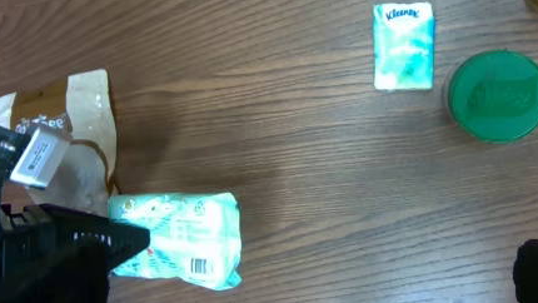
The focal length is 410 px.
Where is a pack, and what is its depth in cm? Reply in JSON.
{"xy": [182, 241], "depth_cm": 32.4}
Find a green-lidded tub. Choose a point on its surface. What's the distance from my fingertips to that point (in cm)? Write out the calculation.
Where the fingertips would meet: at (320, 259), depth ≈ 9.5 cm
Green-lidded tub: at (497, 94), depth ≈ 28.3 cm
Forward = object depth - fingertip depth = 28.3 - 9.5 = 18.8 cm
Right of the fingertips ≈ 12.3 cm
Down from the fingertips ≈ -4.6 cm
Distance = sqrt(forward^2 + right^2 + down^2) = sqrt(18.8^2 + 12.3^2 + (-4.6)^2) = 22.9 cm
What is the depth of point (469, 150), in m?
0.369
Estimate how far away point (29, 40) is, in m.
0.468
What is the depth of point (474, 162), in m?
0.369
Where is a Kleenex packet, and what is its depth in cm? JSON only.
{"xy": [403, 45], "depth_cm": 35.0}
